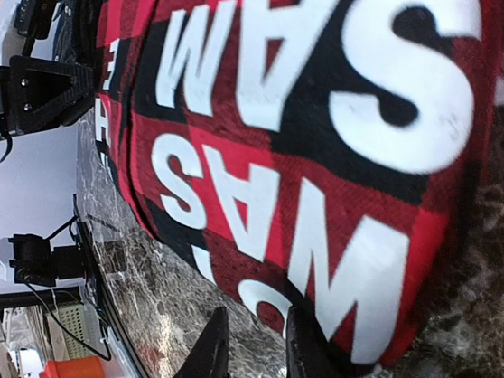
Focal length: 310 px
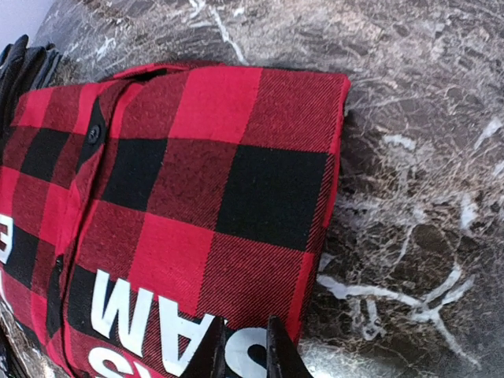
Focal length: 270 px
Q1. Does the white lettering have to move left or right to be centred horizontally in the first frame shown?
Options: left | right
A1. left

